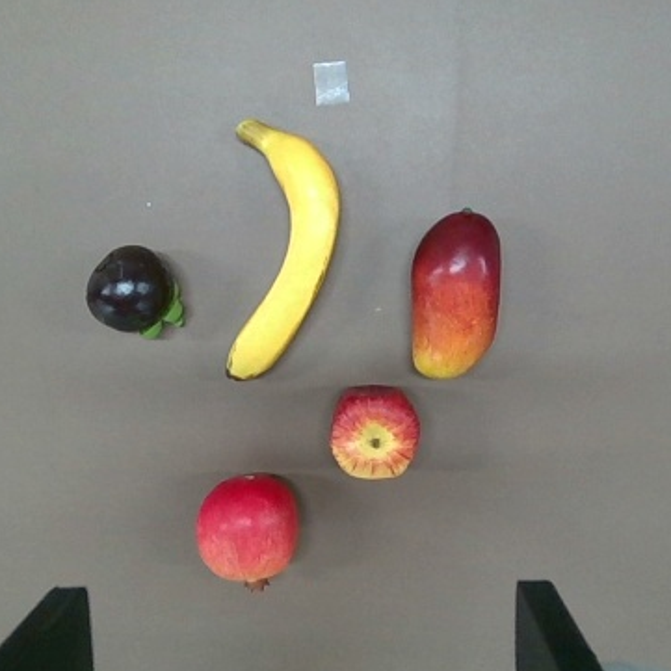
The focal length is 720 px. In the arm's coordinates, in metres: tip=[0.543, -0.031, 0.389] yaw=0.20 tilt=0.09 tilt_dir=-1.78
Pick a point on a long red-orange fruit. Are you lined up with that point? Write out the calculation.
Long red-orange fruit: pixel (456, 259)
Spot straight below the gripper: (358, 322)
Offset right in the image ≈ 0.070 m
Offset up in the image ≈ 0.052 m
Image right, in the arm's axes = (cos(yaw), sin(yaw)) = (cos(0.20), sin(0.20)) = (0.980, 0.199)
Image up, in the arm's axes = (-sin(yaw), cos(yaw)) = (-0.199, 0.980)
Move = offset right * image right + offset up * image up = 0.070 * (0.980, 0.199) + 0.052 * (-0.199, 0.980) = (0.058, 0.065) m
Target = tip + move = (0.543, -0.031) + (0.058, 0.065) = (0.601, 0.034) m
Distance to move = sqrt(0.058^2 + 0.065^2) = 0.087 m
Lined up (within 0.02 m)? 0.087 >= 0.02, so no
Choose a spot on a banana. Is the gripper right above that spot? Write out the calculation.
Banana: pixel (303, 175)
Spot straight below the gripper: (358, 322)
Offset right in the image ≈ -0.035 m
Offset up in the image ≈ 0.110 m
Image right, in the arm's axes = (cos(yaw), sin(yaw)) = (cos(0.20), sin(0.20)) = (0.980, 0.199)
Image up, in the arm's axes = (-sin(yaw), cos(yaw)) = (-0.199, 0.980)
Move = offset right * image right + offset up * image up = -0.035 * (0.980, 0.199) + 0.110 * (-0.199, 0.980) = (-0.056, 0.101) m
Target = tip + move = (0.543, -0.031) + (-0.056, 0.101) = (0.487, 0.070) m
Distance to move = sqrt((-0.056)^2 + 0.101^2) = 0.115 m
Lined up (within 0.02 m)? 0.115 >= 0.02, so no
